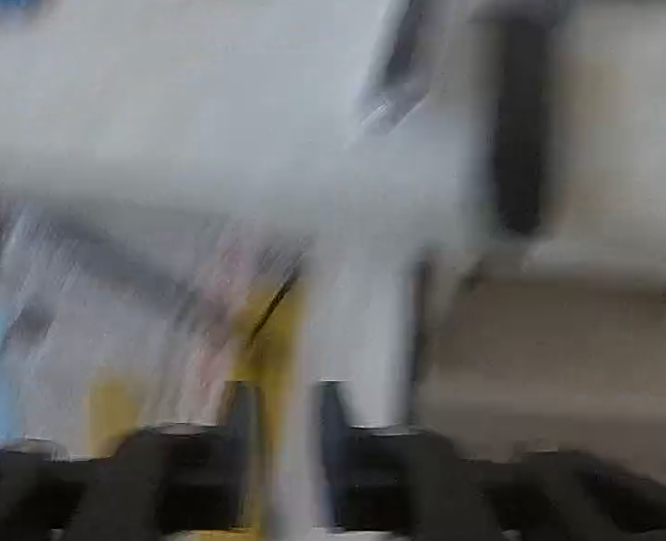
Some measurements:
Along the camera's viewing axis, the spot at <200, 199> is 203 mm out.
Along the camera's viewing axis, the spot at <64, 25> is 242 mm out.
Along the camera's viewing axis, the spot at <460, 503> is 78 mm out.
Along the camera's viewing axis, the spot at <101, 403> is 315 mm out.
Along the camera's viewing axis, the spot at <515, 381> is 329 mm out.
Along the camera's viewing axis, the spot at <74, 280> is 348 mm out.
